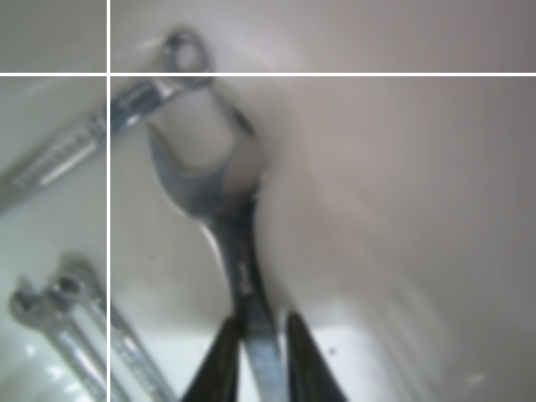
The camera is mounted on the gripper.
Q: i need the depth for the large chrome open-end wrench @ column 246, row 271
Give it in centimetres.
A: 7.9
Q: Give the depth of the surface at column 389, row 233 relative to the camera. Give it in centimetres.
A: 7.7
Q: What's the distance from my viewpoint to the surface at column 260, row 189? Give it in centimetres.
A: 7.0
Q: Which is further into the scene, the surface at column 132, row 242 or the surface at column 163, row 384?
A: surface at column 163, row 384
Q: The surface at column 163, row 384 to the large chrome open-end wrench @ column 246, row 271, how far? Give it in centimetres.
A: 7.3
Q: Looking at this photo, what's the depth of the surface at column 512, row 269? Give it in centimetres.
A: 8.2
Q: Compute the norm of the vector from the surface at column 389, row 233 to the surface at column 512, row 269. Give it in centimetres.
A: 4.9
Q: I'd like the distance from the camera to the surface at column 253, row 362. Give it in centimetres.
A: 9.1
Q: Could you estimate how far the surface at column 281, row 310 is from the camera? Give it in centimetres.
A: 8.7
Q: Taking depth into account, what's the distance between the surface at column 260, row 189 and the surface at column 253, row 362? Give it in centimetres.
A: 6.8
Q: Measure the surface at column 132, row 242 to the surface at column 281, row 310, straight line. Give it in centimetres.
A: 5.9
